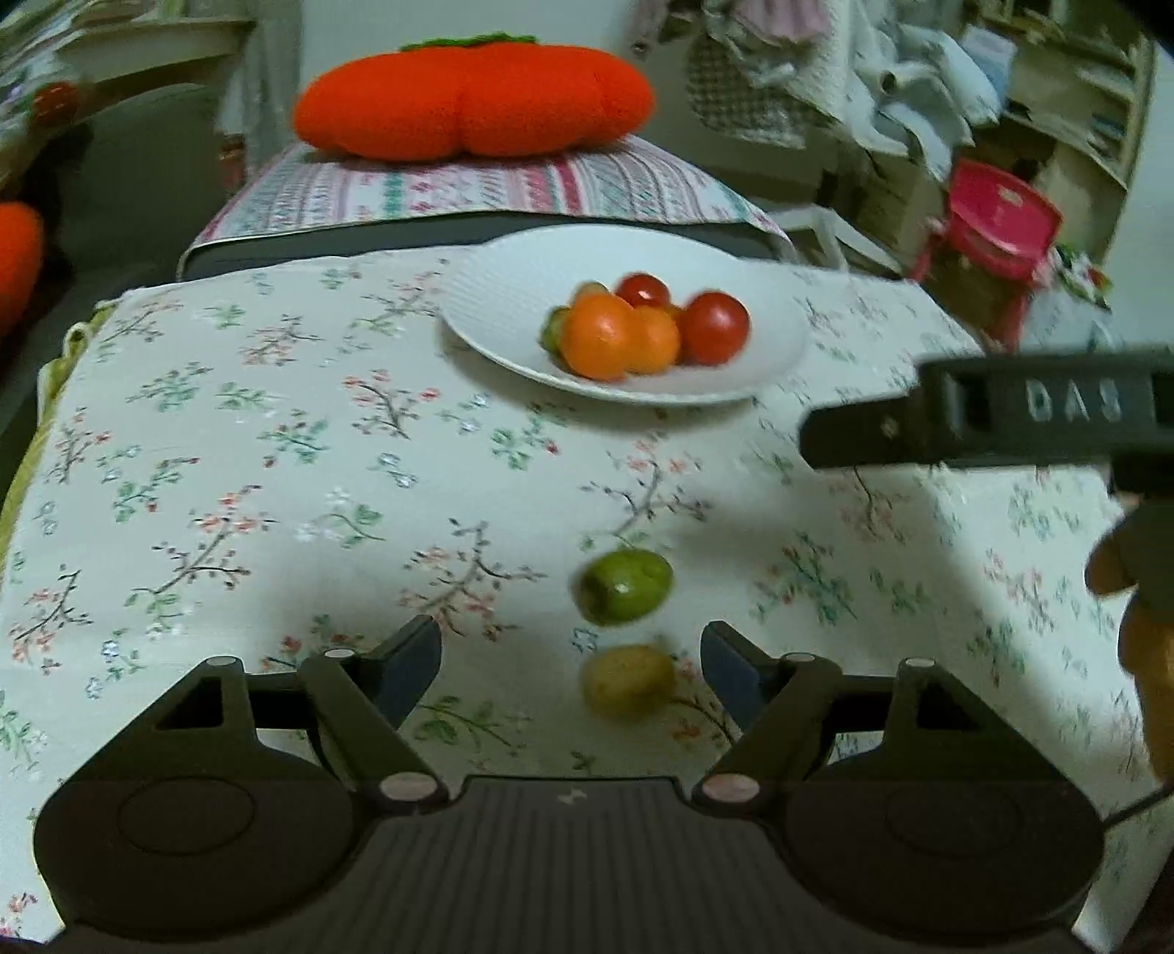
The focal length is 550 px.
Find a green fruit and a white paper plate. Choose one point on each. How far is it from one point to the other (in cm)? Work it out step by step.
Green fruit: pixel (625, 584), depth ≈ 18.7 cm
White paper plate: pixel (499, 299), depth ≈ 30.9 cm
Offset in the image plane ≈ 16.1 cm
Depth offset = 30.9 − 18.7 = 12.2 cm
Straight-line distance = √(offset in the image plane² + depth offset²) = √(16.1² + 12.2²) = 20.2 cm
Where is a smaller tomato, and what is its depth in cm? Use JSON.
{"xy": [637, 289], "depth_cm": 31.0}
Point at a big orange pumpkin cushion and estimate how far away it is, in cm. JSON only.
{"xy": [503, 100], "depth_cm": 35.3}
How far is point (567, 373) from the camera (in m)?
0.27
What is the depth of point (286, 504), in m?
0.22
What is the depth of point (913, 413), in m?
0.11
